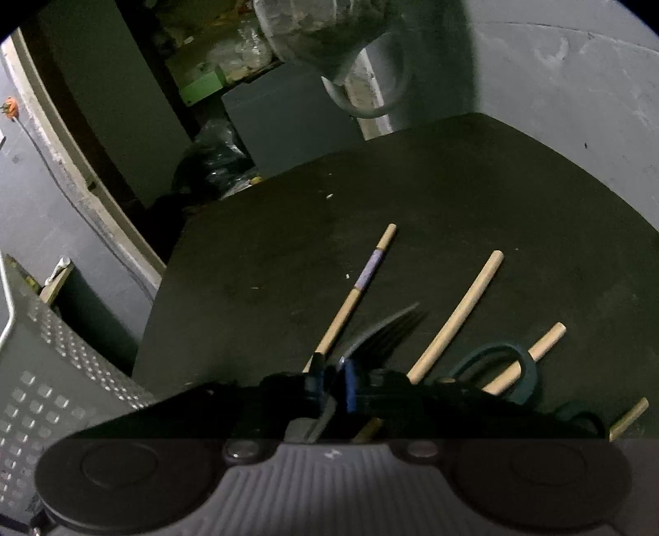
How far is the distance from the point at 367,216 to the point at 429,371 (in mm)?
157

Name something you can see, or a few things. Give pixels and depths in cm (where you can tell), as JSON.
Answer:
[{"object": "metal fork", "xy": [383, 330], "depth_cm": 18.2}, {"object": "purple band", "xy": [369, 272]}, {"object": "dark tabletop", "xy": [371, 206], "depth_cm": 27.6}, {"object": "dark green scissors handle", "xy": [527, 367]}]

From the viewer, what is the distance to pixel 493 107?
32.6cm

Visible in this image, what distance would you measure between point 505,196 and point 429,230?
7.9cm

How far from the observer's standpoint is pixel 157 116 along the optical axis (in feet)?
4.596

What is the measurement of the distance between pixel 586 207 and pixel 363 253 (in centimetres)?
19.8

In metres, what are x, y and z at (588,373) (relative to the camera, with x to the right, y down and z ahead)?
(0.134, 0.046, 0.113)

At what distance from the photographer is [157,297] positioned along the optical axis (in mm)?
314

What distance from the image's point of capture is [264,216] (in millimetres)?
337

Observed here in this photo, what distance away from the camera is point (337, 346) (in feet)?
0.612

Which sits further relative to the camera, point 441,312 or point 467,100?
point 467,100

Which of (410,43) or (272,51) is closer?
(410,43)

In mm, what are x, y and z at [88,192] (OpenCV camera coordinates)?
(-646, -246, 585)

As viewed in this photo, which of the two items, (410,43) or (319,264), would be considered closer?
(319,264)

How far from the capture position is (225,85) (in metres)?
1.420

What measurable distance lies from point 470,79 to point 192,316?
47.5 cm

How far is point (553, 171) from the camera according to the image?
22.3 cm

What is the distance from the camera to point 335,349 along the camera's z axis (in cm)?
18.5
